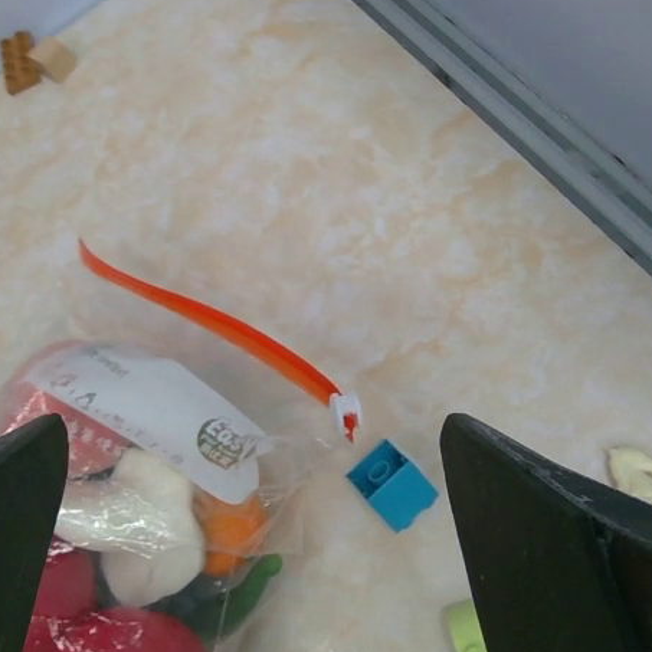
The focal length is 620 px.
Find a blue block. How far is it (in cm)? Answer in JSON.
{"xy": [386, 478], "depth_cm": 33.3}
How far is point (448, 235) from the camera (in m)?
0.397
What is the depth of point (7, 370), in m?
0.456
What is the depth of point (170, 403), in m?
0.259
